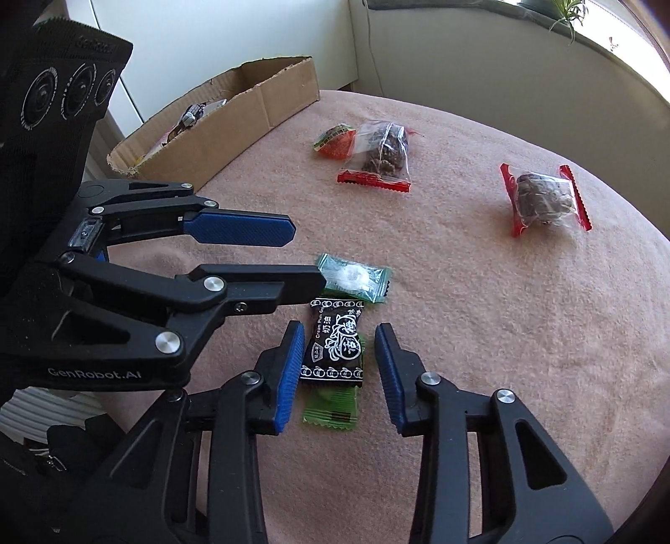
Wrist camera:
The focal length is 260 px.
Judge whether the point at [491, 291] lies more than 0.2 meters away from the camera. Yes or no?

no

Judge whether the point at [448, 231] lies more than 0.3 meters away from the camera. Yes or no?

no

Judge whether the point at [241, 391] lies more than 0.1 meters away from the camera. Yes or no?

no

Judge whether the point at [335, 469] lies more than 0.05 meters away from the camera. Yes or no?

yes

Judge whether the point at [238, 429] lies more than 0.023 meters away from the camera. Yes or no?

yes

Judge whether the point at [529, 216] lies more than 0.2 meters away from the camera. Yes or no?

no

